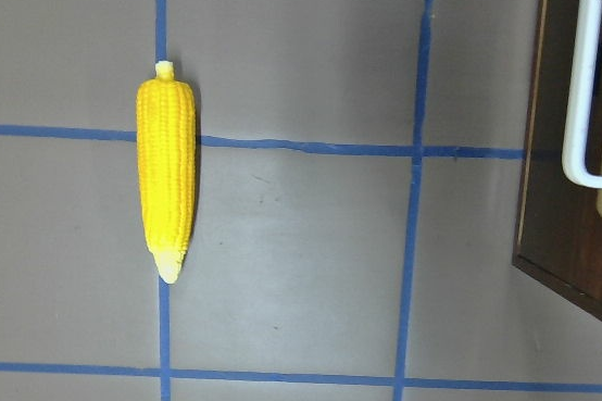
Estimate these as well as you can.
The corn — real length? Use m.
0.198
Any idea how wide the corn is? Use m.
0.048
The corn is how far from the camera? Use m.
0.426
